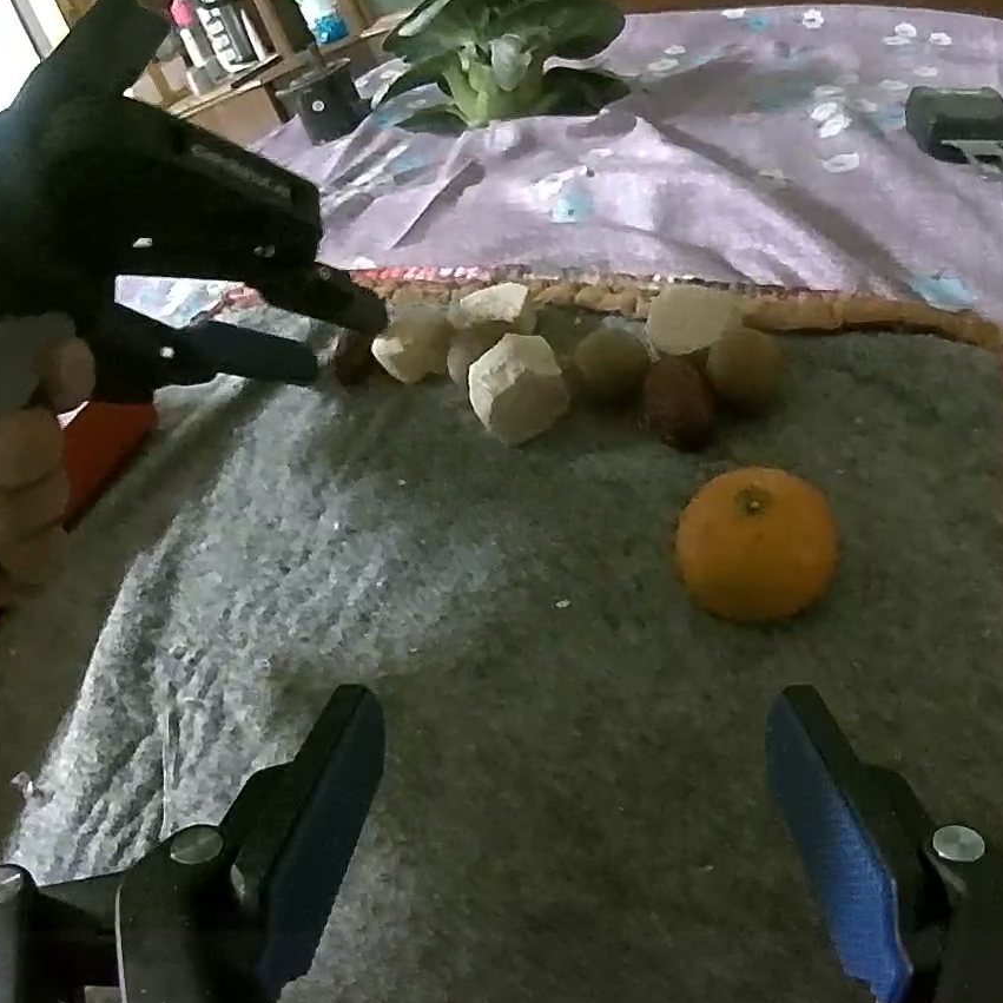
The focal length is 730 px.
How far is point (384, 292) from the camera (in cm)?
28.7
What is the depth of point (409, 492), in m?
0.211
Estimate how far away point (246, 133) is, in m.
1.432
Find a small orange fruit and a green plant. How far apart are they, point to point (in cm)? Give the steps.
Small orange fruit: at (757, 547), depth ≈ 13.8 cm
Green plant: at (482, 41), depth ≈ 36.7 cm
Gap across the image ≈ 30.3 cm
Depth gap = 36.7 - 13.8 = 22.9 cm
Total distance = √(gap across the image² + depth gap²) = √(30.3² + 22.9²) = 38.0 cm
